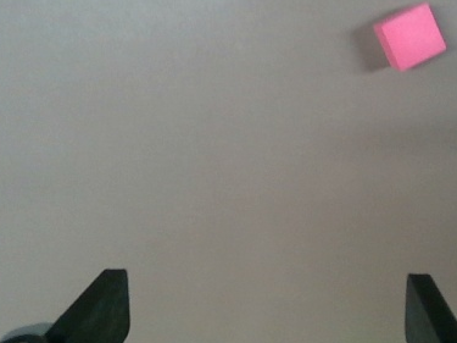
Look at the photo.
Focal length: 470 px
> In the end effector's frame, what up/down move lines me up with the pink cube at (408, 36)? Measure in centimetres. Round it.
13 centimetres up
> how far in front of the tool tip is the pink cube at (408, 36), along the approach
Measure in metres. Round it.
approx. 0.39 metres
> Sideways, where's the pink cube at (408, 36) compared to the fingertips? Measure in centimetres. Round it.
14 centimetres right
